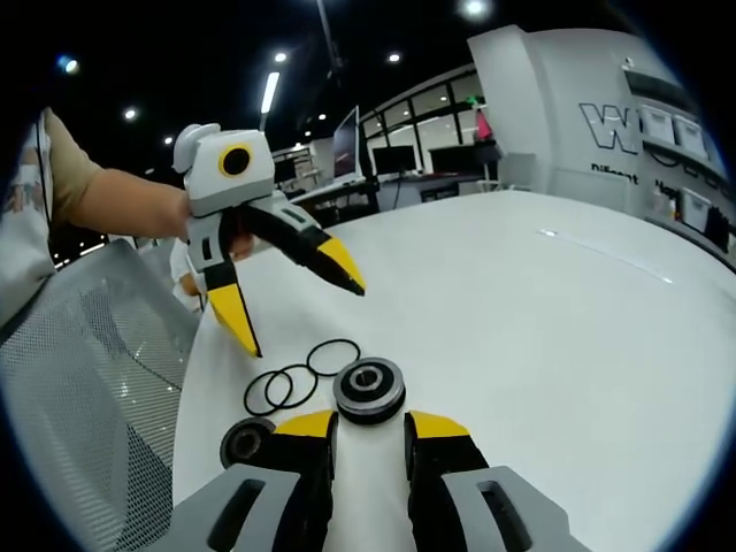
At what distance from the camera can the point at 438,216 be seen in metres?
0.525

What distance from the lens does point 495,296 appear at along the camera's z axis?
8.52 inches

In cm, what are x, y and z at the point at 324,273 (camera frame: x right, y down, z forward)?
(-3.5, -1.4, 18.2)

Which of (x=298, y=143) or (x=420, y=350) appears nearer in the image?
(x=420, y=350)

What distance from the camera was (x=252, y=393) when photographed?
0.161 meters

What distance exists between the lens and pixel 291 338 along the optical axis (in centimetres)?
21.6

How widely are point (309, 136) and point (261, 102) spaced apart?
5.573 feet

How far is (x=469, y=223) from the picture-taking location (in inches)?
17.52

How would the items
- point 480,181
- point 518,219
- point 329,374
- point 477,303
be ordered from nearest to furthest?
point 329,374 < point 477,303 < point 518,219 < point 480,181

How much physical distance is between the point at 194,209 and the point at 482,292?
267 mm

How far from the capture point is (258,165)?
159mm

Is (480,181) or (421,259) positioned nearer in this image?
(421,259)

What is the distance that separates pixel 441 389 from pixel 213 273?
16.2 cm

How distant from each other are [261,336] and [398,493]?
195 millimetres

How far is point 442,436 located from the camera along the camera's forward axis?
7.8 cm

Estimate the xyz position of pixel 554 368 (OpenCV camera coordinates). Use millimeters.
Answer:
(127, 53, 127)

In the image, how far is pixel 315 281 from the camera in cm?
32.2

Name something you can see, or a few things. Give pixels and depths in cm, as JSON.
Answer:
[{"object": "wheel", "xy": [368, 392], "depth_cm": 12.7}]
